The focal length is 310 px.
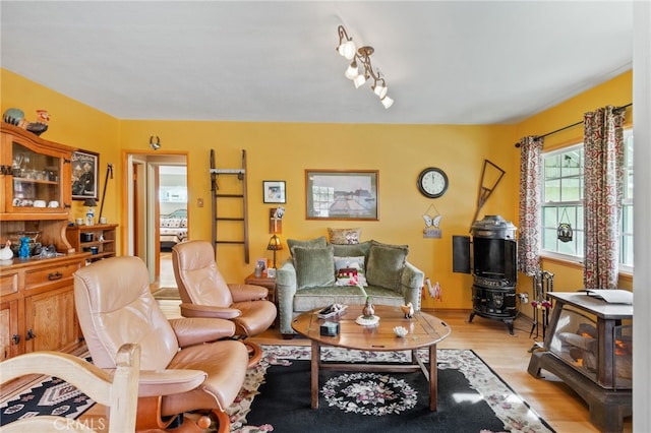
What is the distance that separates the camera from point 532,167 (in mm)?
3740

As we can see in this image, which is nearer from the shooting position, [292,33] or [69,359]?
[69,359]

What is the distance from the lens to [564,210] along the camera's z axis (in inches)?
140

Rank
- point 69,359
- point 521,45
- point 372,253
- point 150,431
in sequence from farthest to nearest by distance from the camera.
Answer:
point 372,253 → point 521,45 → point 150,431 → point 69,359

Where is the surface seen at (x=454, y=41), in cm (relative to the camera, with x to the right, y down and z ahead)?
(92, -125, 224)

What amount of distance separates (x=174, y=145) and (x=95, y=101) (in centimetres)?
98

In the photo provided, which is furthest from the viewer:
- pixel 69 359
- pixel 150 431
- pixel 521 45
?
pixel 521 45

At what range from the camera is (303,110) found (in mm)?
3809

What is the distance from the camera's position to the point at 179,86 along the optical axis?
10.2 ft

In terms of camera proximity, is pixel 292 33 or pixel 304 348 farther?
pixel 304 348

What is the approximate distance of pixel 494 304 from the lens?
3625 millimetres

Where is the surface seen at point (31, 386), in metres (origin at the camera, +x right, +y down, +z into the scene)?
(-2.23, 1.29, 2.37)

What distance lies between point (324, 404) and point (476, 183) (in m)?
3.47

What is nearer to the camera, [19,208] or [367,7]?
[367,7]

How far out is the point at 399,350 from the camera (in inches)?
79.0

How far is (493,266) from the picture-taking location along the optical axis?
370 centimetres

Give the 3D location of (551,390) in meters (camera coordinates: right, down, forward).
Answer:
(1.73, 1.33, 2.39)

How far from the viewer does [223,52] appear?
241cm

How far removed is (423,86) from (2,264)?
3856mm

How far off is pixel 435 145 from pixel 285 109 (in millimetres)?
2115

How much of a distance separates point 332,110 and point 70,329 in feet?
11.4

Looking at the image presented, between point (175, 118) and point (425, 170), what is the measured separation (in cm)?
347

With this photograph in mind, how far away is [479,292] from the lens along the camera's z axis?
3760 mm
